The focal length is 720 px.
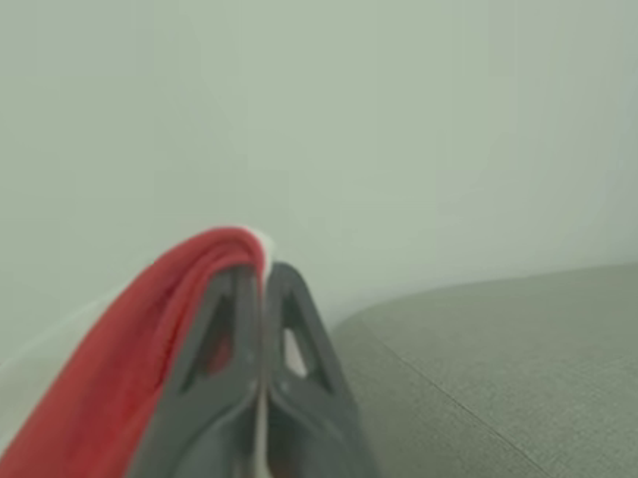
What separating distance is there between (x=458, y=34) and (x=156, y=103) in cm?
32.7

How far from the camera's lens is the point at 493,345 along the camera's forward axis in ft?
2.30

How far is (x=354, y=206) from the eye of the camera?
76.2 cm

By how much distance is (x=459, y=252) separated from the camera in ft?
2.89

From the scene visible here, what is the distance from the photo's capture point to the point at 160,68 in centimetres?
58.9

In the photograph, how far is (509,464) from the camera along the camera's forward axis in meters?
0.57

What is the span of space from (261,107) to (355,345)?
24.7cm

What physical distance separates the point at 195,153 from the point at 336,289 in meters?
0.24

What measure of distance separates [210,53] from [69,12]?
4.90 inches

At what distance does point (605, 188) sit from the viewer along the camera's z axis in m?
0.98

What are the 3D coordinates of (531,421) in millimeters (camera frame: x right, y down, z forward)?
(173, 150, 599)

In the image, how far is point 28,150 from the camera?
55.1 centimetres

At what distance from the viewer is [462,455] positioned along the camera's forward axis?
58.3cm

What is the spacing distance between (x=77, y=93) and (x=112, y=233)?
130mm

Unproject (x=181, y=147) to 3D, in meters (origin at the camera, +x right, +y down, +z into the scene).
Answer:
(-0.121, -0.081, 0.626)

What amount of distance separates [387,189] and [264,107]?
0.607ft

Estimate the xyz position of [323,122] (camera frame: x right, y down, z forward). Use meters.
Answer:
(0.003, -0.112, 0.698)

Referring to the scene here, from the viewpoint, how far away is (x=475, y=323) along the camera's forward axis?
756 mm
